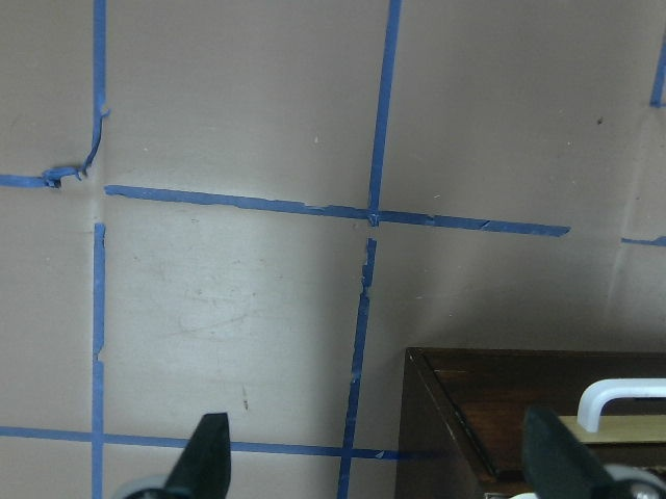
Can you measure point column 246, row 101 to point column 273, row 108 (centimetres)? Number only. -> 2.4
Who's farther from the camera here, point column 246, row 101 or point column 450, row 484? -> point column 246, row 101
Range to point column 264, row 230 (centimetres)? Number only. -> 44.7
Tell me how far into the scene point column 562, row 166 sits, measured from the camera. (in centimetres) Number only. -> 44.7
